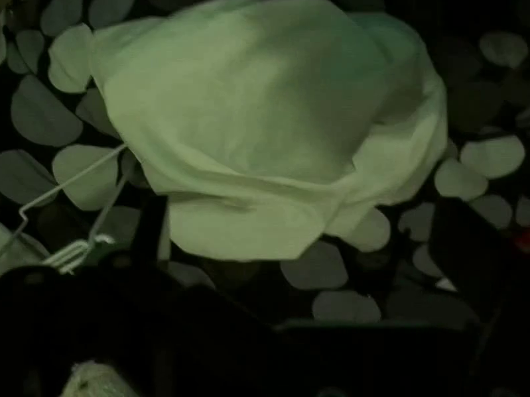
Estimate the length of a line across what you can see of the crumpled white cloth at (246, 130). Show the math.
Physical size: about 28.6 cm
Opposite edges: (138, 160), (440, 77)
Apparent size = sqrt((440 - 138)^2 + (160 - 77)^2) = 313 px
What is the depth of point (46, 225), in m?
0.674
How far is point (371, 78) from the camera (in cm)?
38.3
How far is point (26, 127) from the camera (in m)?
0.619
